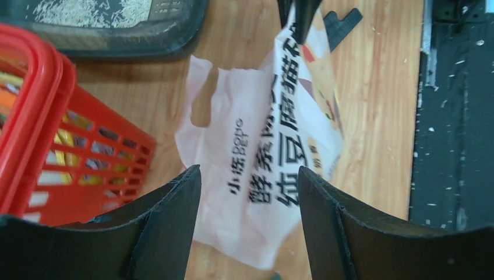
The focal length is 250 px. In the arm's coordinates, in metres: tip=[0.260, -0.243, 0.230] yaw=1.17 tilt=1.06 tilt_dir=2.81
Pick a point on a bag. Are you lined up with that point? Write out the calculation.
Bag: at (271, 131)
Going straight down, the gripper lands at: (255, 175)
Gap right in the image ≈ 0.012 m
Gap up in the image ≈ 0.032 m
Image right, in the arm's axes = (cos(yaw), sin(yaw)) = (cos(1.17), sin(1.17)) = (0.390, 0.921)
Image up, in the arm's axes = (-sin(yaw), cos(yaw)) = (-0.921, 0.390)
Move = gap right × image right + gap up × image up = 0.012 × (0.390, 0.921) + 0.032 × (-0.921, 0.390) = (-0.025, 0.024) m
Target = tip + move = (0.260, -0.243) + (-0.025, 0.024) = (0.235, -0.219) m
Distance to move = √((-0.025)² + 0.024²) = 0.035 m
Lined up (within 0.02 m)? 0.035 ≥ 0.02, so no
